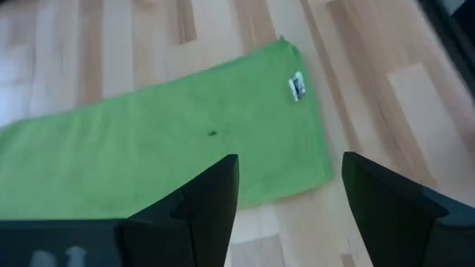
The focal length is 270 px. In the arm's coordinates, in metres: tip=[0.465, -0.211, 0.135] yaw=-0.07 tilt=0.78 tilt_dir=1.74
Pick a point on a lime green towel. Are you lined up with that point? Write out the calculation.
Lime green towel: at (89, 161)
Where the gripper would land if it went straight down: (313, 202)
Gap right in the image: about -0.247 m
Gap up in the image: about 0.051 m
Image right, in the arm's axes = (cos(yaw), sin(yaw)) = (cos(-0.07), sin(-0.07)) = (0.998, -0.070)
Image up, in the arm's axes = (-sin(yaw), cos(yaw)) = (0.070, 0.998)
Move = gap right * image right + gap up * image up = -0.247 * (0.998, -0.070) + 0.051 * (0.070, 0.998) = (-0.243, 0.068) m
Target = tip + move = (0.465, -0.211) + (-0.243, 0.068) = (0.222, -0.143) m
Length of the move = sqrt((-0.243)^2 + 0.068^2) = 0.252 m
Lined up (within 0.02 m)? 0.252 >= 0.02, so no
